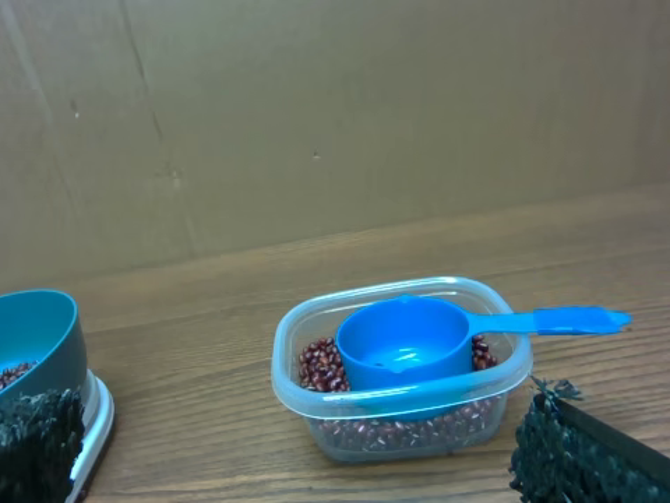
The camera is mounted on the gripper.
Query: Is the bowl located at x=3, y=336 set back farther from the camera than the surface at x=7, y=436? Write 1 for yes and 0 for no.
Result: 1
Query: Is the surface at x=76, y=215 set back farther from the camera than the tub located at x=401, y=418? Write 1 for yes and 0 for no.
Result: 1
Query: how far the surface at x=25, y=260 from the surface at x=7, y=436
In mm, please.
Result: 686 mm
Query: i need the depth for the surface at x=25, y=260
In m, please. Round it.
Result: 0.63 m
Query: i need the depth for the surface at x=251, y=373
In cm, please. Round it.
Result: 40 cm
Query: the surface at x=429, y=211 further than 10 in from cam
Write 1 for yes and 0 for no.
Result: 1
